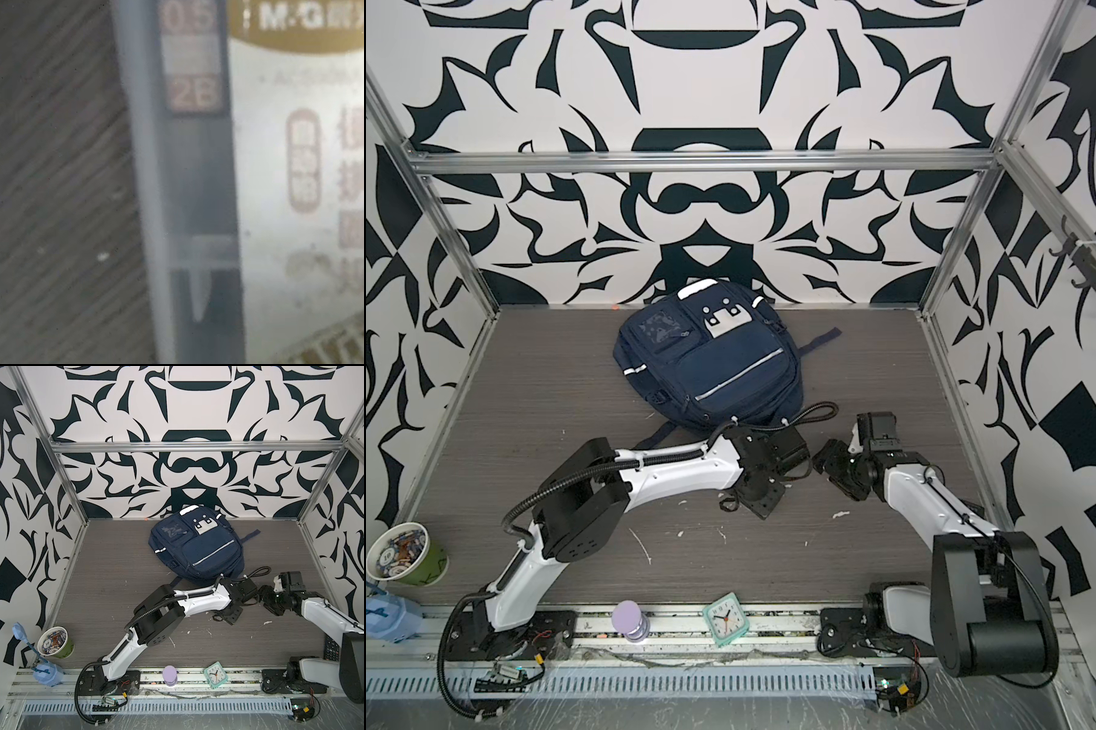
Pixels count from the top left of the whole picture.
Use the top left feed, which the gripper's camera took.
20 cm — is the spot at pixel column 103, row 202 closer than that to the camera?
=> yep
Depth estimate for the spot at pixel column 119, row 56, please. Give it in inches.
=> Somewhere near 3.1 in.
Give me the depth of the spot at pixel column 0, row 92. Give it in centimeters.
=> Depth: 8.6 cm.
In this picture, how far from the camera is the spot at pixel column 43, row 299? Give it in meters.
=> 0.098 m.
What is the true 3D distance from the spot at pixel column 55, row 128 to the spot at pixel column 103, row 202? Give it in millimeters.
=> Around 14 mm, point to point.
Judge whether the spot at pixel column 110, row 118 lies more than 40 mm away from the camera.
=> yep
